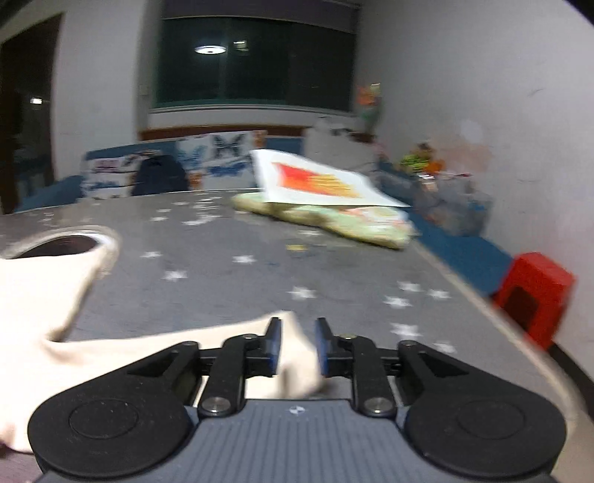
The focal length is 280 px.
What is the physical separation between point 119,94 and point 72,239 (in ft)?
6.211

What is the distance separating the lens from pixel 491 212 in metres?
1.270

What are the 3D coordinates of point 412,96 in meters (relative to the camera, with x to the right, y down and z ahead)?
(0.896, -1.255, 1.750)

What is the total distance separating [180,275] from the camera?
0.292 meters

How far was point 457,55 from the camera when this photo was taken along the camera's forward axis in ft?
4.007

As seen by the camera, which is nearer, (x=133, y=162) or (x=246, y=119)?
(x=133, y=162)

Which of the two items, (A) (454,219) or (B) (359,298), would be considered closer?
(B) (359,298)

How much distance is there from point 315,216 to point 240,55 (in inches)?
105.33

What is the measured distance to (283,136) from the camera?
1932 millimetres

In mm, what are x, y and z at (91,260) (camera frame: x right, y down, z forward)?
(-273, 4, 293)

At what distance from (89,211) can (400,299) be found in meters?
0.619

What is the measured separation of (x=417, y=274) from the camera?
1.078 ft

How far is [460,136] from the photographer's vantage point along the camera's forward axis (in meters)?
1.400

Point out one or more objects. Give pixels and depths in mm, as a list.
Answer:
- red stool [531,294]: 780 mm
- sleeve cuff [295,353]: 204 mm

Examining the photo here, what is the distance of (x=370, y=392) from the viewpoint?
6.0cm

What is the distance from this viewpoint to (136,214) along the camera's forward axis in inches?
18.21

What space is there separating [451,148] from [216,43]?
235.4 centimetres

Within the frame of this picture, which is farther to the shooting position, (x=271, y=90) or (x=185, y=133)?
(x=271, y=90)
